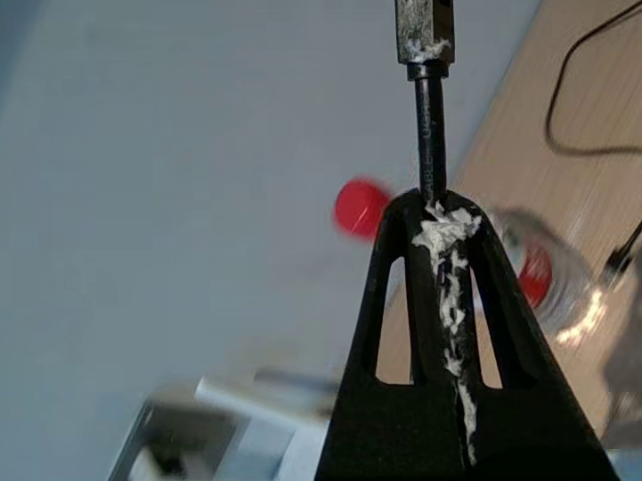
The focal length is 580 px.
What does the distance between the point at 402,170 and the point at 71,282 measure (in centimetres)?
28.4

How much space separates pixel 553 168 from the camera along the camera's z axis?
0.460 metres

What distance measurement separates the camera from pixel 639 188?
39.0cm

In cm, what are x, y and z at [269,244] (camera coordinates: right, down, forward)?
(-4.2, 0.3, 49.4)

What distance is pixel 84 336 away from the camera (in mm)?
456

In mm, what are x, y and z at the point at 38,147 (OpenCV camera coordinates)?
(-186, -62, 403)

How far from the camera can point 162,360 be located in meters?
0.488

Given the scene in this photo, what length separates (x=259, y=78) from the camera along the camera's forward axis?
0.446m

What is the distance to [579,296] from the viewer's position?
1.250 feet

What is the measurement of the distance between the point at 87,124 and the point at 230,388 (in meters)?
0.250

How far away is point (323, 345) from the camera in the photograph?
552 mm

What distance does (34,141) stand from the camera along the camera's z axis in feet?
1.316

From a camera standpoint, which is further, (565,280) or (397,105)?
(397,105)

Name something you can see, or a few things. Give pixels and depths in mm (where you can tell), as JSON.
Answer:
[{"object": "adapter", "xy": [147, 467], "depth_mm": 499}, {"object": "router", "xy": [265, 393], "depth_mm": 542}, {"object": "black ethernet cable", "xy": [427, 130]}, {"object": "grey wall socket", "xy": [202, 433], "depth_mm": 525}]

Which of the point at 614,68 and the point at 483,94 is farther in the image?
the point at 483,94

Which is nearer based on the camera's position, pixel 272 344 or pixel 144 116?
pixel 144 116

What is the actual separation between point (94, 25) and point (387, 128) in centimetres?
23.8

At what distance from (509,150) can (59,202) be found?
363 mm
